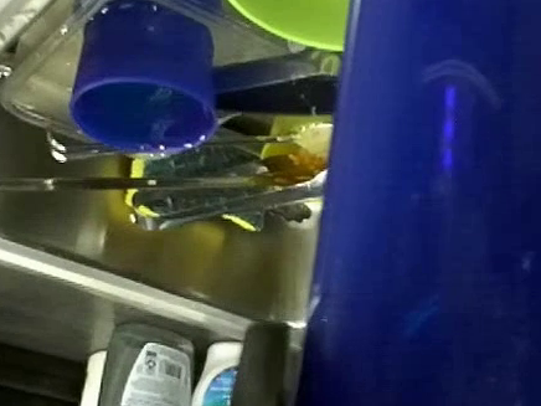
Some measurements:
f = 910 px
Of the tilted blue tumbler at 530,201 and the surface at 119,129, the one sitting further away is the surface at 119,129.
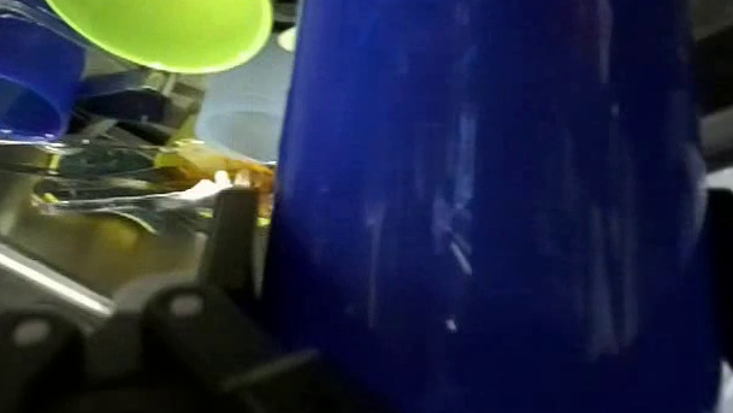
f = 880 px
Of the surface at 98,401 and the surface at 149,202, the one sitting further away is the surface at 149,202.
